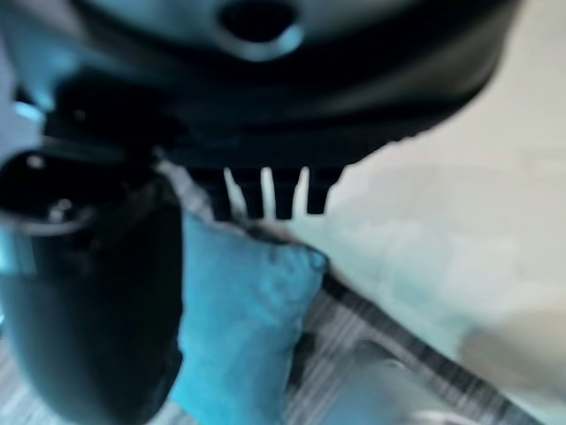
**Question:** i need the depth for the point at <303, 114>
a) 56 mm
b) 29 mm
**Answer:** a

**Question:** dist the point at <126, 55> to the point at <303, 114>?
a) 21 mm
b) 53 mm
c) 33 mm
**Answer:** c

**Question:** What is the true 3D distance from the point at <16, 313> to the point at <64, 329>?
a) 11 mm
b) 22 mm
c) 86 mm
d) 43 mm
**Answer:** a

**Question:** Tell me if the point at <554, 212> is farther away than the point at <126, 55>.
a) No
b) Yes
**Answer:** b

**Question:** How far does the camera sit from the point at <551, 150>?
a) 872 mm
b) 201 mm
c) 418 mm
d) 1817 mm
**Answer:** b

